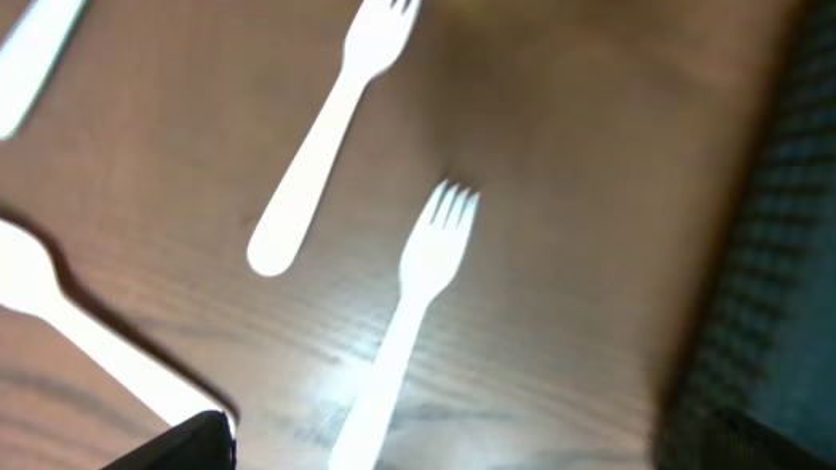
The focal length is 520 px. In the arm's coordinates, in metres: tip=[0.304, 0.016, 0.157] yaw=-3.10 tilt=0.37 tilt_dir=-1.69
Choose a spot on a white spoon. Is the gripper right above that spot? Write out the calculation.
White spoon: pixel (5, 258)
Going straight down, the gripper lands at: (454, 286)
Offset right in the image ≈ -0.218 m
Offset up in the image ≈ 0.014 m
Image right, in the arm's axes = (cos(yaw), sin(yaw)) = (cos(-3.10), sin(-3.10)) = (-0.999, -0.042)
Image up, in the arm's axes = (-sin(yaw), cos(yaw)) = (0.042, -0.999)
Move = offset right * image right + offset up * image up = -0.218 * (-0.999, -0.042) + 0.014 * (0.042, -0.999) = (0.218, -0.005) m
Target = tip + move = (0.304, 0.016) + (0.218, -0.005) = (0.522, 0.011) m
Length of the move = sqrt(0.218^2 + (-0.005)^2) = 0.218 m
Lined up (within 0.02 m)? 0.218 >= 0.02, so no
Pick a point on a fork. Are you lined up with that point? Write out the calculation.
Fork: pixel (435, 246)
Going straight down, the gripper lands at: (454, 286)
Offset right in the image ≈ -0.010 m
Offset up in the image ≈ 0.019 m
Image right, in the arm's axes = (cos(yaw), sin(yaw)) = (cos(-3.10), sin(-3.10)) = (-0.999, -0.042)
Image up, in the arm's axes = (-sin(yaw), cos(yaw)) = (0.042, -0.999)
Move = offset right * image right + offset up * image up = -0.010 * (-0.999, -0.042) + 0.019 * (0.042, -0.999) = (0.011, -0.019) m
Target = tip + move = (0.304, 0.016) + (0.011, -0.019) = (0.315, -0.003) m
Length of the move = sqrt(0.011^2 + (-0.019)^2) = 0.022 m
Lined up (within 0.02 m)? 0.022 >= 0.02, so no
